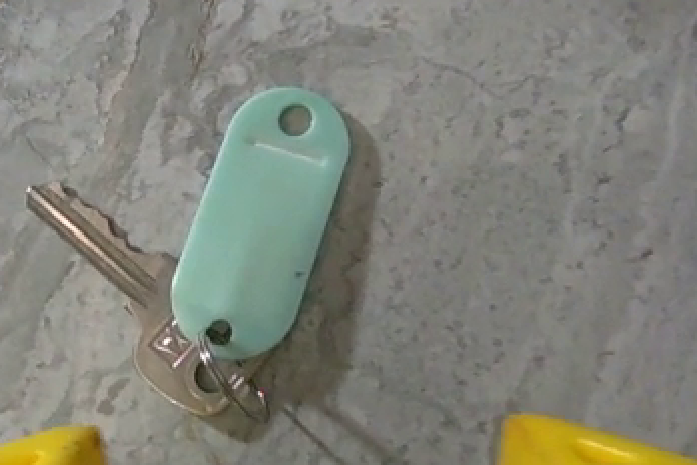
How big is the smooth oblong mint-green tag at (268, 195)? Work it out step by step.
Actual size ≈ 4.8 cm
Opposite edges: (216, 353), (303, 90)
Size in the image = √((303 - 216)² + (353 - 90)²) = 277 px
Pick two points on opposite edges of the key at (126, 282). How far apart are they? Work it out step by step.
Actual size ≈ 5.6 cm
Opposite edges: (38, 186), (246, 414)
Size in the image = √((246 - 38)² + (414 - 186)²) = 309 px
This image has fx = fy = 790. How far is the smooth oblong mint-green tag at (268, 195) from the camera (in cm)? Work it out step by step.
Depth = focal length × actual size / size in the image = 790 × 4.8 / 277 = 13.7 cm
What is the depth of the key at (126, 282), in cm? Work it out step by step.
Depth = focal length × actual size / size in the image = 790 × 5.6 / 309 = 14.3 cm
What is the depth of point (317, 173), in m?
0.138
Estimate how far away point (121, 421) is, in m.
0.133
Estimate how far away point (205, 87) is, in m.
0.146
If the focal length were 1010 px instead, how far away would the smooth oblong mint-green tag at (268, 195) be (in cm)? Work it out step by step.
Depth = focal length × actual size / size in the image = 1010 × 4.8 / 277 = 17.5 cm
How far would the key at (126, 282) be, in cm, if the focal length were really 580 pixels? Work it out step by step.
Depth = focal length × actual size / size in the image = 580 × 5.6 / 309 = 10.5 cm
